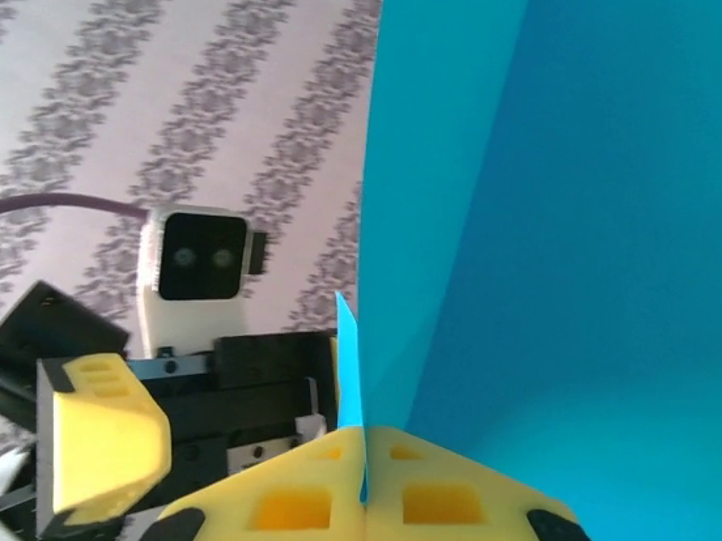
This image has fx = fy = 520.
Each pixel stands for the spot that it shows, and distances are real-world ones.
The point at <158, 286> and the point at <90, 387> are 0.065m apart.
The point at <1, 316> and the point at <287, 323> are 0.335m apart.
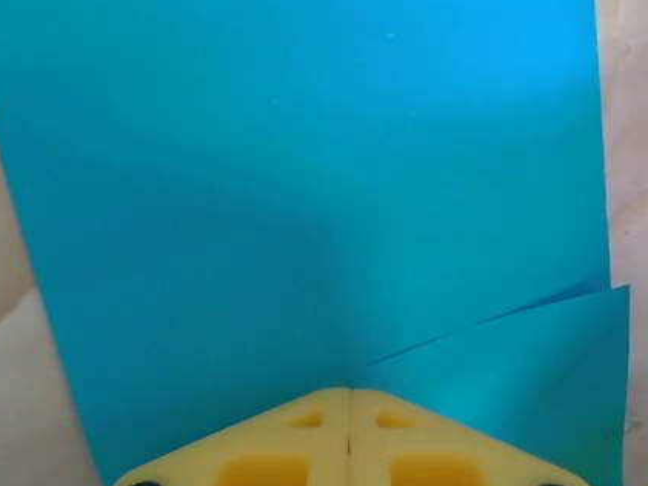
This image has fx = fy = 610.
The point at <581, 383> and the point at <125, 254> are 0.093m apart.
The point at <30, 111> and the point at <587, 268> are 0.101m apart.
